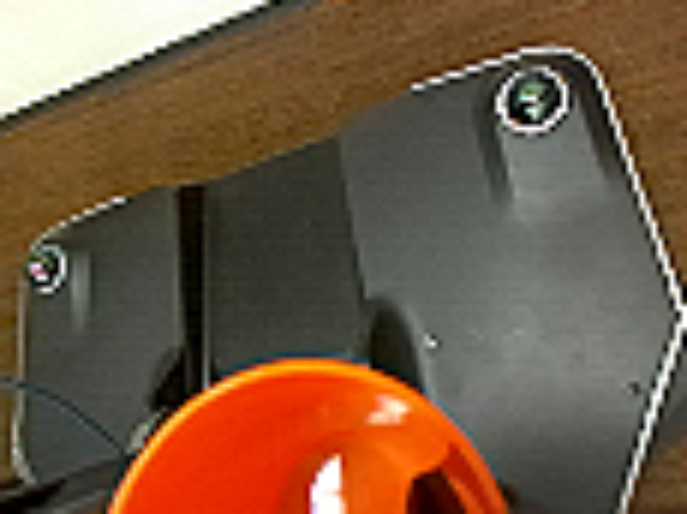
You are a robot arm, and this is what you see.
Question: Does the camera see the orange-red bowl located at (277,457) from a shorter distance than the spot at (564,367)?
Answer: yes

